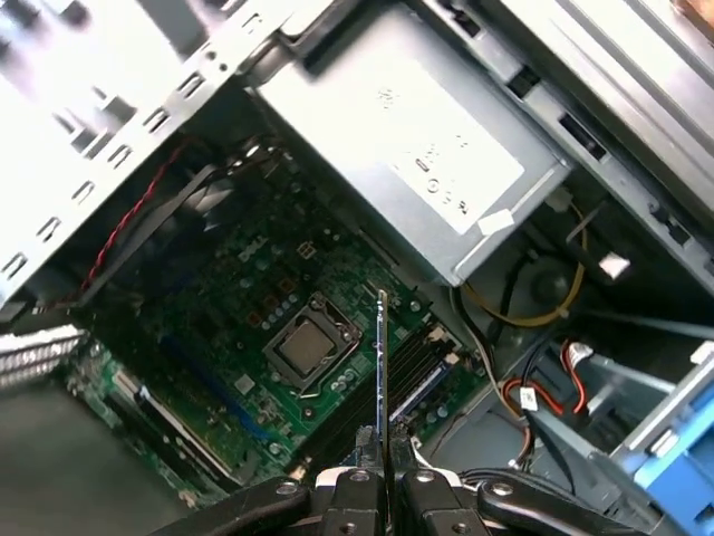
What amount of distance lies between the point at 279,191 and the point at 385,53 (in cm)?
16.4

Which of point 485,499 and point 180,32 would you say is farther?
point 180,32

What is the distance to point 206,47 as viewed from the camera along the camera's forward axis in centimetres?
19.0

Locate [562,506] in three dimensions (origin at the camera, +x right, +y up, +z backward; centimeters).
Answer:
(4.8, -5.4, -10.2)

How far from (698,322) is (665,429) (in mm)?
69

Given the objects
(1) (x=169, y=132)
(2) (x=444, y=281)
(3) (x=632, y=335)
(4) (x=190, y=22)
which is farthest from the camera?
(4) (x=190, y=22)

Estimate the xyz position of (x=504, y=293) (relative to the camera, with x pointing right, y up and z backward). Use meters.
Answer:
(0.120, -0.015, -0.355)

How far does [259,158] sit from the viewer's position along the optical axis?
31.4 centimetres

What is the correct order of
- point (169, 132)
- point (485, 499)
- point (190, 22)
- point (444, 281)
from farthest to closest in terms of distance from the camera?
point (190, 22) → point (444, 281) → point (169, 132) → point (485, 499)

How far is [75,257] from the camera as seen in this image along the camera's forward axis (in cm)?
20.3

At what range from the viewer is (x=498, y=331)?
0.35 m

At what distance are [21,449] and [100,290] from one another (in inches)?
6.14

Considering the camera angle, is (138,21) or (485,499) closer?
(485,499)

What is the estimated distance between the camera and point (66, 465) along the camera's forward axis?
29.5 centimetres

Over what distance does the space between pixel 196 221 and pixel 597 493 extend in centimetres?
32.1

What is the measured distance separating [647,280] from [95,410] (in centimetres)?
39.9

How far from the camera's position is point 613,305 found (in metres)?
0.34

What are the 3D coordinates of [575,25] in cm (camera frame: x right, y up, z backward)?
(9.7, 11.0, -19.3)

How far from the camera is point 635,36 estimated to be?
0.20 m

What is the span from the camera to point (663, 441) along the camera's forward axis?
20.0 centimetres

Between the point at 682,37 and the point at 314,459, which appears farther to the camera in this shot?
the point at 314,459

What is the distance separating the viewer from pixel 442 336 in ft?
1.10
